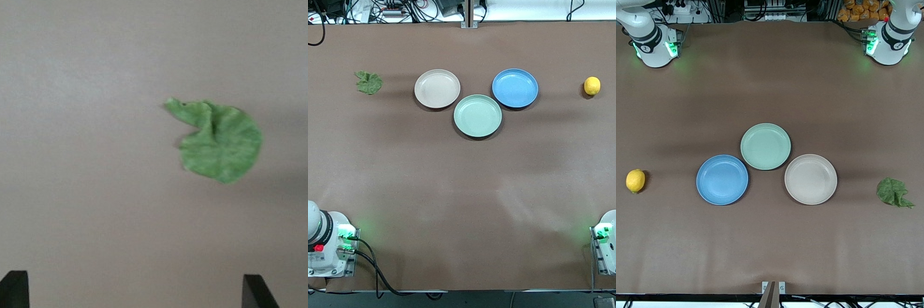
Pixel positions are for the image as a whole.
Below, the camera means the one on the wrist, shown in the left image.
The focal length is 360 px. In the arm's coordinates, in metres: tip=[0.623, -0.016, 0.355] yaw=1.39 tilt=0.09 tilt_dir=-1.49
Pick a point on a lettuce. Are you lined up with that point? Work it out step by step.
Lettuce: pixel (217, 140)
Spot straight below the gripper: (173, 170)
Error right in the picture ≈ 0.062 m
Error up in the picture ≈ 0.044 m
Picture right, in the arm's axes = (cos(yaw), sin(yaw)) = (cos(1.39), sin(1.39)) = (0.180, 0.984)
Picture up, in the arm's axes = (-sin(yaw), cos(yaw)) = (-0.984, 0.180)
Move = error right × picture right + error up × picture up = 0.062 × (0.180, 0.984) + 0.044 × (-0.984, 0.180) = (-0.032, 0.069) m
New position = tip + move = (0.623, -0.016) + (-0.032, 0.069) = (0.591, 0.053) m
Distance to move = √((-0.032)² + 0.069²) = 0.076 m
Lined up (within 0.02 m)? 0.076 ≥ 0.02, so no
